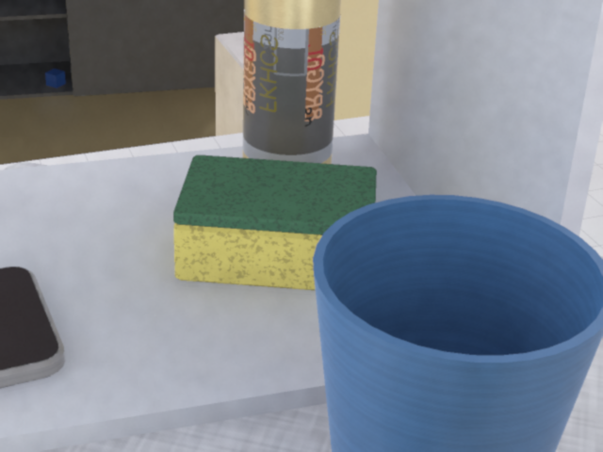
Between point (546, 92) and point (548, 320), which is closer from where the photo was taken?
point (548, 320)

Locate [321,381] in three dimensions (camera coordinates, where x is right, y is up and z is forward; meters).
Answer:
(0.008, -0.061, 0.417)

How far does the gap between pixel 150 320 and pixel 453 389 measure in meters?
0.19

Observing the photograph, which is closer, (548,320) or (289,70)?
(548,320)

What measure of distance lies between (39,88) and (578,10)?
7.064ft

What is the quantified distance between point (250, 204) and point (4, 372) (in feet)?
0.41

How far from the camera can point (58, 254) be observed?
1.598 ft

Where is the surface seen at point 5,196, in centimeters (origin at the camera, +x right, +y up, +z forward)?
(-14.6, 1.5, 53.0)

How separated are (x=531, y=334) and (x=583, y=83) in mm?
93

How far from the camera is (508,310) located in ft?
1.18

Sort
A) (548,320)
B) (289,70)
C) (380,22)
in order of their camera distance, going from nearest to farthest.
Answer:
1. (548,320)
2. (289,70)
3. (380,22)

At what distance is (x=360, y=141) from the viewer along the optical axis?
23.48 inches

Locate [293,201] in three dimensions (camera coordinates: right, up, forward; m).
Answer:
(-0.003, 0.010, 0.466)

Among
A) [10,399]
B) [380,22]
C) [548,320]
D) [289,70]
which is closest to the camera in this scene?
[548,320]

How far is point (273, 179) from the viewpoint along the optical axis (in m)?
0.48

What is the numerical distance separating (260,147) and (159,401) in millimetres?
169

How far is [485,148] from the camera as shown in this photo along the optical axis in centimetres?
46.2

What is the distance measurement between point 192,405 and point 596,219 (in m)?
0.25

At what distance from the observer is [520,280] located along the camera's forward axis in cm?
35.5

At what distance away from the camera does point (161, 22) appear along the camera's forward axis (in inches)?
92.47

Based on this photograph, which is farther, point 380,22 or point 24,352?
point 380,22

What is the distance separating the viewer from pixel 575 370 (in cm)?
29.7

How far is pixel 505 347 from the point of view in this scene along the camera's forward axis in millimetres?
365
